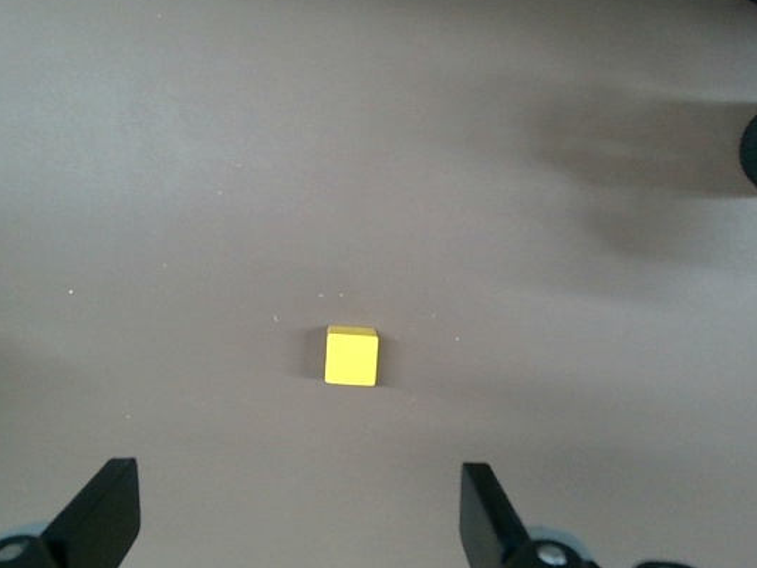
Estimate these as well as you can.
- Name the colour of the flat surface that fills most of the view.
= The surface is a brownish grey.
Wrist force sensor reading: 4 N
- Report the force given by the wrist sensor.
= 4 N
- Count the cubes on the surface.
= One cube
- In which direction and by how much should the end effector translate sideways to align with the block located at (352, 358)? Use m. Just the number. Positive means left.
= -0.025
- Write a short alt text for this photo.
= Gripper jaws near a small block on a plain surface
